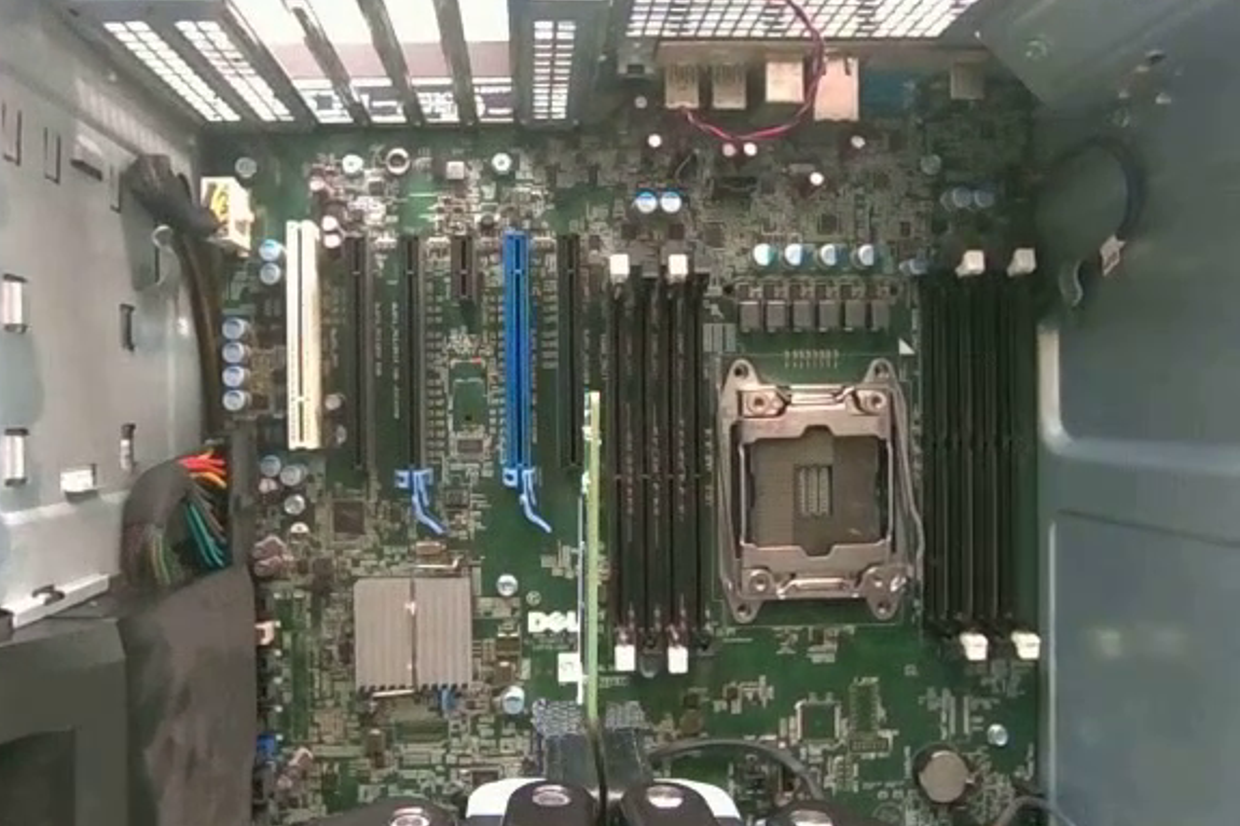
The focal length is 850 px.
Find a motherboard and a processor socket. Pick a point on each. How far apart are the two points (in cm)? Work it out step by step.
Motherboard: pixel (557, 473), depth ≈ 33.3 cm
Processor socket: pixel (805, 458), depth ≈ 33.2 cm
Difference across the image ≈ 9.7 cm
Depth difference = 33.3 − 33.2 = 0.1 cm
Distance = √(difference across the image² + depth difference²) = √(9.7² + 0.1²) = 9.7 cm
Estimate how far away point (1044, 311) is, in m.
0.333
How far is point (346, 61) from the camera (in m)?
0.270
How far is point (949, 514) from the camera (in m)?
0.334
